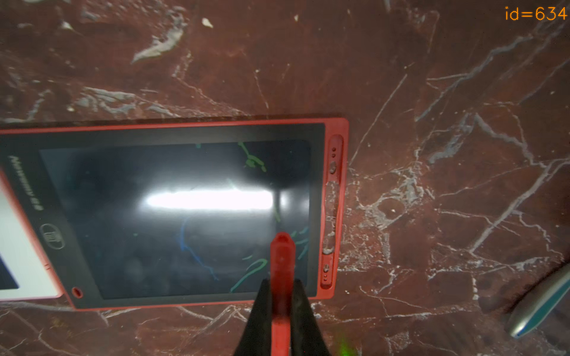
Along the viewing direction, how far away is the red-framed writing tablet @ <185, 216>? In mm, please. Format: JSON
{"result_mm": 145}
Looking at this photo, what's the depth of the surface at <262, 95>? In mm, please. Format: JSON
{"result_mm": 122}
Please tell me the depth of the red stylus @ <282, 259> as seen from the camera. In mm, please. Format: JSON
{"result_mm": 84}
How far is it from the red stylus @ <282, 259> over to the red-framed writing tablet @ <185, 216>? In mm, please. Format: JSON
{"result_mm": 93}
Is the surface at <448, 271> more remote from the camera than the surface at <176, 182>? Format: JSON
{"result": true}
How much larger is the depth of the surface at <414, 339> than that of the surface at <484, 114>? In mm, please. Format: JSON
{"result_mm": 75}
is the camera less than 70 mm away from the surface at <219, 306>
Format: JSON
{"result": false}
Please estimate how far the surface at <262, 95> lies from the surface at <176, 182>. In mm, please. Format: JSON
{"result_mm": 79}
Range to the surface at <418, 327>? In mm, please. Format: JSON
{"result_mm": 200}
